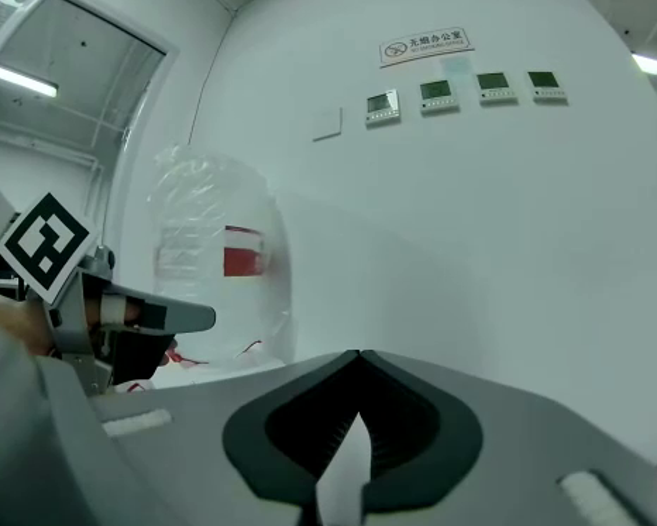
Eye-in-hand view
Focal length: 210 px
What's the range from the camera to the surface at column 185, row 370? 15 inches
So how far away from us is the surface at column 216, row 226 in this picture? 15 inches
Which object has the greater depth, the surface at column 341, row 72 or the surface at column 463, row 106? the surface at column 341, row 72
